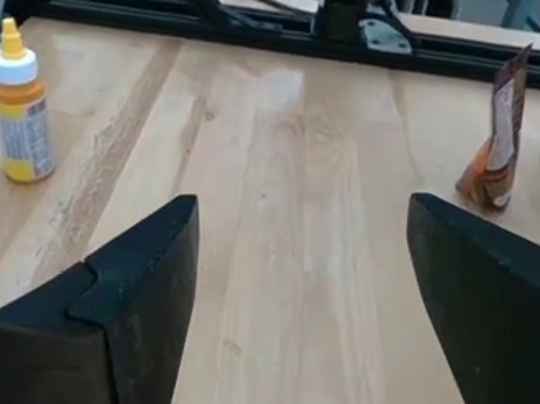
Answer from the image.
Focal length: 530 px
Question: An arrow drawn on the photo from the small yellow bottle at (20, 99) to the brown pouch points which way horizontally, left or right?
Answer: Right.

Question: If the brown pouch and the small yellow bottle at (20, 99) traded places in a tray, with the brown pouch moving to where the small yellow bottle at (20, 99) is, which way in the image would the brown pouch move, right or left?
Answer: Left.

